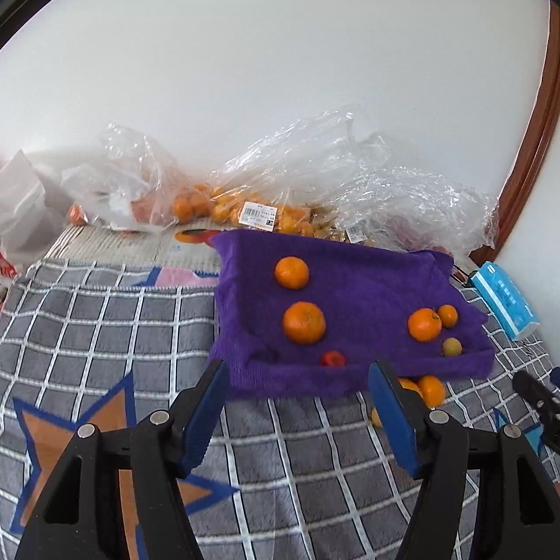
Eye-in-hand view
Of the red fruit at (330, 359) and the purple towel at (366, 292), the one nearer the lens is the red fruit.
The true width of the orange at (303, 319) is 4.1 cm.
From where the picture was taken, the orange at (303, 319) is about 25.0 cm away.
